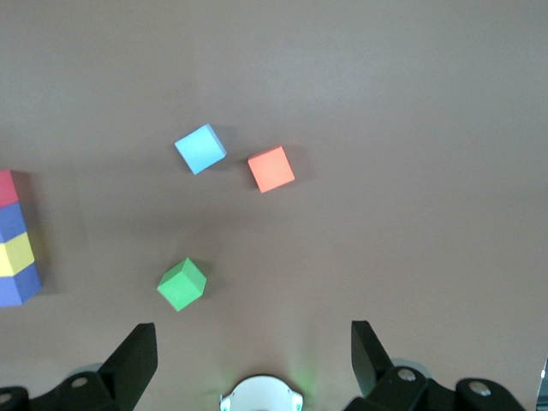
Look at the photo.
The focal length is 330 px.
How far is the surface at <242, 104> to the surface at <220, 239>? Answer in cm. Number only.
26.0
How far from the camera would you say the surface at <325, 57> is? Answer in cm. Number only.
57.1
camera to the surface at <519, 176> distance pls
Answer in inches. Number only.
25.5
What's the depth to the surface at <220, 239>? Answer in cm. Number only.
65.3
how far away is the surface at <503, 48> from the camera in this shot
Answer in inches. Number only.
22.9
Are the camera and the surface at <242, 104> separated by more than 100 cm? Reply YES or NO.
NO
